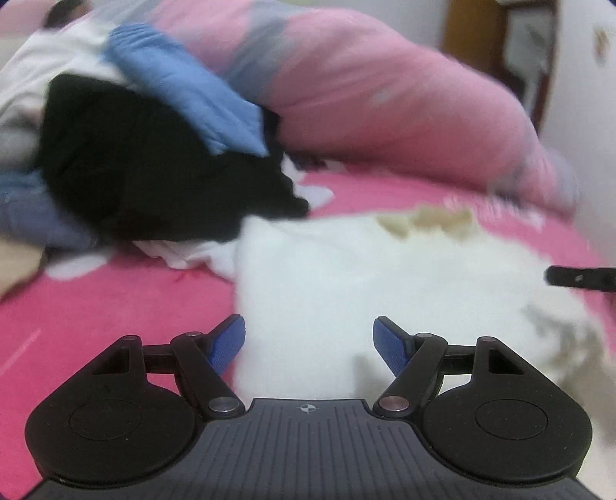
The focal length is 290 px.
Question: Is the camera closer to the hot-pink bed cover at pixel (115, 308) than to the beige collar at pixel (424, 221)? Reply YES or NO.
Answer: YES.

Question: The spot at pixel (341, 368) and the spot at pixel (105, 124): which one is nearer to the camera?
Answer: spot at pixel (341, 368)

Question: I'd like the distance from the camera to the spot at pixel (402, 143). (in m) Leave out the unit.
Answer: 0.466

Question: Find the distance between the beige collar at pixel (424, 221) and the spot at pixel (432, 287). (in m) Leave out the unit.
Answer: 0.117

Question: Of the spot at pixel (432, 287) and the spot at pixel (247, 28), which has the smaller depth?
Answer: spot at pixel (432, 287)

